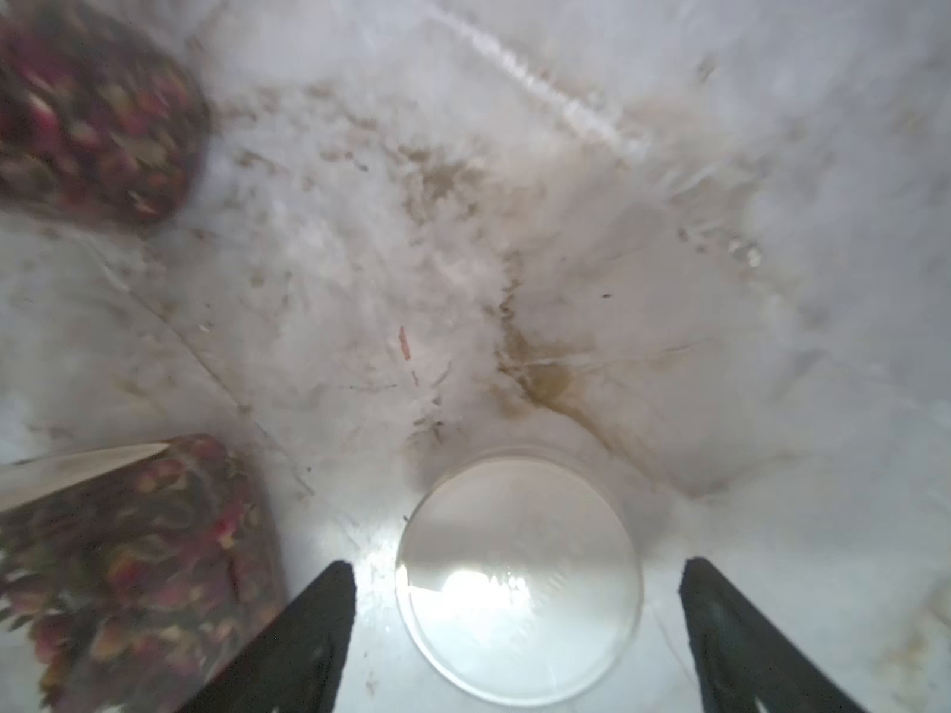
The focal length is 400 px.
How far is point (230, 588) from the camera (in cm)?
11.1
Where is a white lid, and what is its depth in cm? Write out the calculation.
Location: (518, 562)
Opposite edges: (430, 493), (607, 670)
Size in the image = √((607 − 430)² + (670 − 493)²) = 250 px
True size ≈ 6.2 cm
Distance from the camera = focal length × true size ÷ size in the image = 400 × 6.2 ÷ 250 = 9.9 cm
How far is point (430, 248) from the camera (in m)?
0.114
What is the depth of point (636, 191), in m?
0.108
